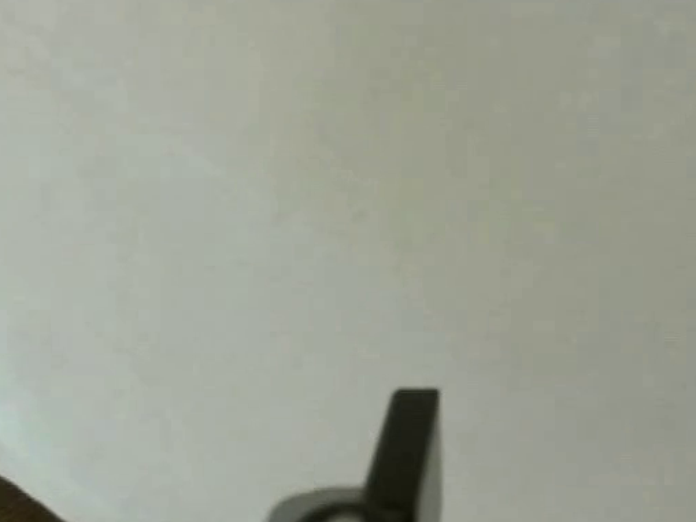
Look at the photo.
- How far from point (203, 123) is the white pillow seen at (458, 170)?
- About 6.0cm
- Is the white pillow seen at (458, 170) at less than 40cm from the camera? Write 1 for yes and 0 for no.
- 1
- How much is the distance from point (221, 8) to point (474, 377)?
- About 9.6cm
